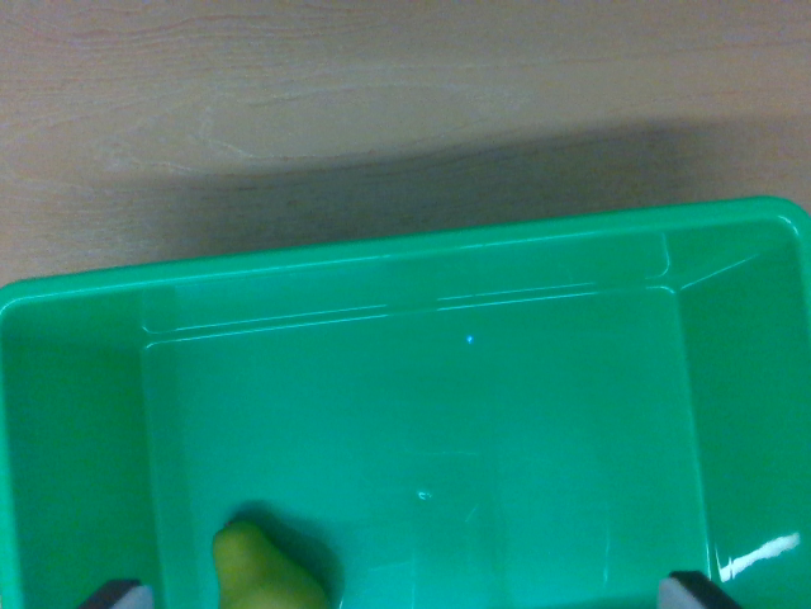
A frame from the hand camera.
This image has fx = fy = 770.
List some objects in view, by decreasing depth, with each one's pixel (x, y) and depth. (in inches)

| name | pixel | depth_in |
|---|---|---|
| green plastic bin | [581, 411] | 19.3 |
| green pear | [251, 571] | 17.9 |

